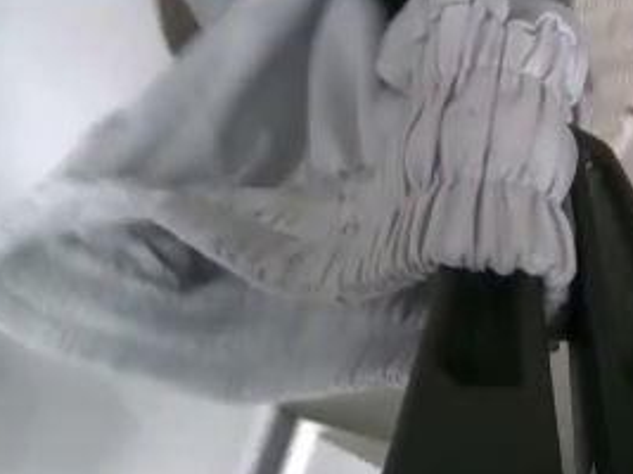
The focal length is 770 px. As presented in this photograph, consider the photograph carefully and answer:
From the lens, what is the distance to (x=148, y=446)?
864mm

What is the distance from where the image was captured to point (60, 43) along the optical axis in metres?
0.85

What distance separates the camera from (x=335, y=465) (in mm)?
740

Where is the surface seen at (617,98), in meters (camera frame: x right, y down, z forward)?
(0.228, -0.105, 0.548)

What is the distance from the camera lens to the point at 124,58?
0.87 meters

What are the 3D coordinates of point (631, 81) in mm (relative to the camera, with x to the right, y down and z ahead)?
(237, -117, 541)

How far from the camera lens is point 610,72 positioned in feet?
1.88

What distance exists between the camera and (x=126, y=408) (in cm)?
85.8

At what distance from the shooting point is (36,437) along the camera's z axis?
32.75 inches

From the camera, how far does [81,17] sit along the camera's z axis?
0.85m

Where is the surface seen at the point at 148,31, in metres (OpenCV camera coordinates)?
(-0.180, -0.227, 0.877)

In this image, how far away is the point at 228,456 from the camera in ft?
2.92
